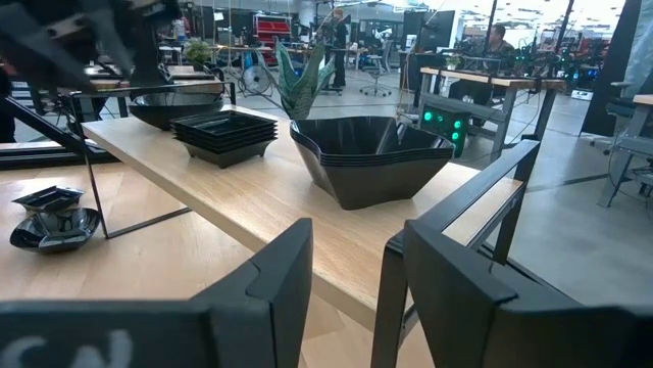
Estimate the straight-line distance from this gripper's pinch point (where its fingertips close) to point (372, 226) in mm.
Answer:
89

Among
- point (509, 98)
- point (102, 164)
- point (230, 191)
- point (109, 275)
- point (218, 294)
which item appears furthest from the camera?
point (509, 98)

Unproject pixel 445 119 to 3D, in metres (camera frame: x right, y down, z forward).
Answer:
(1.205, -0.663, 3.297)

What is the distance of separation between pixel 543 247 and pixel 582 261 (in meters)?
0.192

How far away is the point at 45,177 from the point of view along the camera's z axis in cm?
57.2

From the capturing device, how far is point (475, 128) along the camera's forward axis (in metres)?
3.401

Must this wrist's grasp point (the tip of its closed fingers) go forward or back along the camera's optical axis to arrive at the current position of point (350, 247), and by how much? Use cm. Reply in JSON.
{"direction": "forward", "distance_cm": 6.7}

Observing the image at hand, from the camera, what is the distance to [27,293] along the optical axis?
30.6cm

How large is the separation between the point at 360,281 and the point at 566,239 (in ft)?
7.832

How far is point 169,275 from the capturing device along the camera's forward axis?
34.1 cm

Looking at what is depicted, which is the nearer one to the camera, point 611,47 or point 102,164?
point 102,164

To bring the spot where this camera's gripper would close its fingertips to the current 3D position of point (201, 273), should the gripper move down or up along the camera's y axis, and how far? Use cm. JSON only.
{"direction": "down", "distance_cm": 7.4}

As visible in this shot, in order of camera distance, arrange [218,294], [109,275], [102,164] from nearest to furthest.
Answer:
[218,294] < [109,275] < [102,164]

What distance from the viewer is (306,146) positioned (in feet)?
0.666

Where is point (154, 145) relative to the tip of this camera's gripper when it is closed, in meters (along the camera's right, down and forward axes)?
(-0.167, -0.055, 0.194)

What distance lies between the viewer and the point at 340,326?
11.68 inches

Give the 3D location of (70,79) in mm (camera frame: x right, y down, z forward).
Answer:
(-195, -82, 252)

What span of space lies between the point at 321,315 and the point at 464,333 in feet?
0.840

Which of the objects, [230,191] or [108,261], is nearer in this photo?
[230,191]

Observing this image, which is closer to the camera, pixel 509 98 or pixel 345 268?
pixel 345 268

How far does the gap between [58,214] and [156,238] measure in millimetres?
122

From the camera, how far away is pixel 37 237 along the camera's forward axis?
1.231 feet

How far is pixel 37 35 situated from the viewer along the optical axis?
23.6 cm

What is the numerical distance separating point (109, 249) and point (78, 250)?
0.034 metres

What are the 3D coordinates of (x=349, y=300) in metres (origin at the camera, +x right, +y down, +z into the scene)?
(0.011, 0.051, 0.146)

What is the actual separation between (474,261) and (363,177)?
4.75 inches

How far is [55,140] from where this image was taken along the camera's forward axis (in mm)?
632
